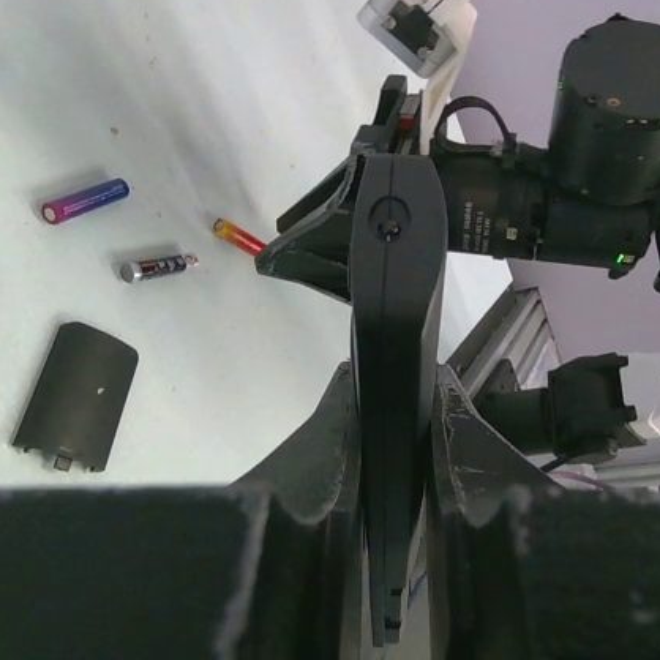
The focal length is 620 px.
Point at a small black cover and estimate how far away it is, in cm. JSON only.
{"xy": [79, 395], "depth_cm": 25.6}
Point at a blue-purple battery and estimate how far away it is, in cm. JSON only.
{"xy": [108, 193], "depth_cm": 28.8}
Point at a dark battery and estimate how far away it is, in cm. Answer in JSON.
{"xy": [168, 266], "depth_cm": 31.0}
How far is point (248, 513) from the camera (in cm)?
3.6
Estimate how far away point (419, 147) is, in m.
0.288
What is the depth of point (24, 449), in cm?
23.6
